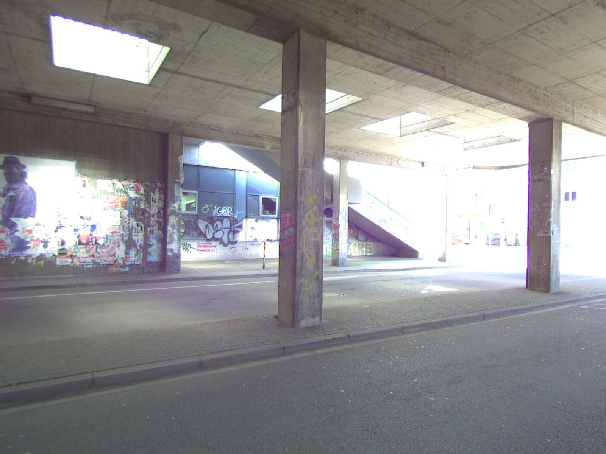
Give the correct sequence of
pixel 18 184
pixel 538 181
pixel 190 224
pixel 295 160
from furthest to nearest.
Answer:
pixel 190 224
pixel 18 184
pixel 538 181
pixel 295 160

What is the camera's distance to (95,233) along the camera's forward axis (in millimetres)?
11190

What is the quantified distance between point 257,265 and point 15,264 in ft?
24.4

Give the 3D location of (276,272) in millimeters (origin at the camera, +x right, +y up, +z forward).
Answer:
(-393, -653, 5499)

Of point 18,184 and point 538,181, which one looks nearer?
point 538,181

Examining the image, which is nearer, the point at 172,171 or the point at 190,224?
the point at 172,171

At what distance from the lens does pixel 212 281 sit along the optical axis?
10.8 meters

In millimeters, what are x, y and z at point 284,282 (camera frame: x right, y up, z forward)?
(-269, -767, 5299)

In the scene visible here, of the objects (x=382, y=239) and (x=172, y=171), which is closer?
(x=172, y=171)

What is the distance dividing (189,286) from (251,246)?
834 centimetres

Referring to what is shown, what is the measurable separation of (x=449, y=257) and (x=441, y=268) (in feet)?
17.5

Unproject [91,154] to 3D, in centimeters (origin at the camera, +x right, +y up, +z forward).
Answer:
(-638, 211, 1112)

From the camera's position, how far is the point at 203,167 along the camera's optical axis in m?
16.5

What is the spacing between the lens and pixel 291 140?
206 inches

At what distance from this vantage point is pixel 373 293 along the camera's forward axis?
867 centimetres

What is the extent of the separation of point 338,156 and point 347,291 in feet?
27.4

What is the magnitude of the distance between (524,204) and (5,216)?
13.8 metres

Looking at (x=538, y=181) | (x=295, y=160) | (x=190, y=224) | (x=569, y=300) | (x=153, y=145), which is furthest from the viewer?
(x=190, y=224)

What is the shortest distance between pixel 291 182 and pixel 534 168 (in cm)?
716

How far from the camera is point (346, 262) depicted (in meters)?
16.2

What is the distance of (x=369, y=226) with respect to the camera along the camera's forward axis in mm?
20771

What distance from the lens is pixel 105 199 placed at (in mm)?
11320

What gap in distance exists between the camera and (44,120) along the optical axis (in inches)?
414
